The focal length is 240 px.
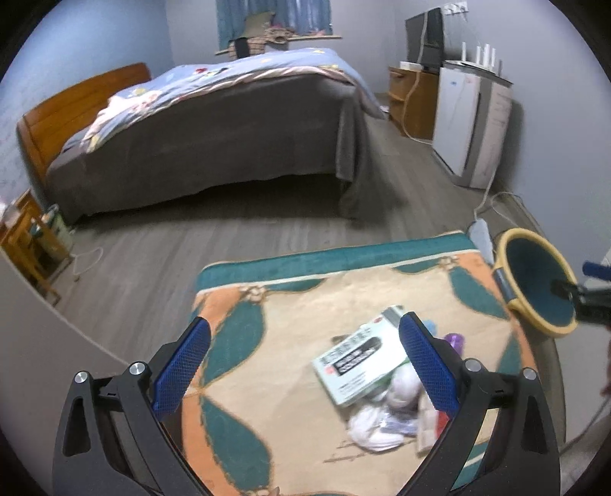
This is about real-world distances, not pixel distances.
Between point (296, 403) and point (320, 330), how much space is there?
0.346 feet

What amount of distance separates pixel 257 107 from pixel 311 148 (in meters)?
0.219

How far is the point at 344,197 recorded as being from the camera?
0.787 metres

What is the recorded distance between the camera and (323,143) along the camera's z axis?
0.671m

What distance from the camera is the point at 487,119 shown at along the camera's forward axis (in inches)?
26.26

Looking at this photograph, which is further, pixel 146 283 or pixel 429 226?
pixel 429 226

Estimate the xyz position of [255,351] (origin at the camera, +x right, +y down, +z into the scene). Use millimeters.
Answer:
(-67, 132, 288)

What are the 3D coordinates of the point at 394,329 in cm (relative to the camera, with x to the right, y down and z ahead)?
(10.5, 9.1, 25.4)

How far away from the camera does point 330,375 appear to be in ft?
0.782

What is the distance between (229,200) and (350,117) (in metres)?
0.603

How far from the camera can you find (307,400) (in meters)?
0.240

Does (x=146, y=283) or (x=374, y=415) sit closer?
(x=374, y=415)

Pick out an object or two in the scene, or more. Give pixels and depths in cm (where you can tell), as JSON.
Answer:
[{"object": "white appliance", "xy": [471, 129], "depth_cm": 72.8}, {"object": "wooden stand", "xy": [27, 244]}, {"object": "wooden cabinet", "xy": [414, 102], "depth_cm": 119.3}, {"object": "power strip", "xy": [481, 232], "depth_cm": 63.8}, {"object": "bed", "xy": [214, 129], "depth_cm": 67.7}]

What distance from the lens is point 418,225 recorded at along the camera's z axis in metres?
0.765

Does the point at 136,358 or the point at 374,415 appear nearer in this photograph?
the point at 374,415

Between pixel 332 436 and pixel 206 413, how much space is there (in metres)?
0.158

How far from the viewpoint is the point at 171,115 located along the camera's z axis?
25.21 inches

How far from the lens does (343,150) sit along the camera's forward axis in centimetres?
65.3
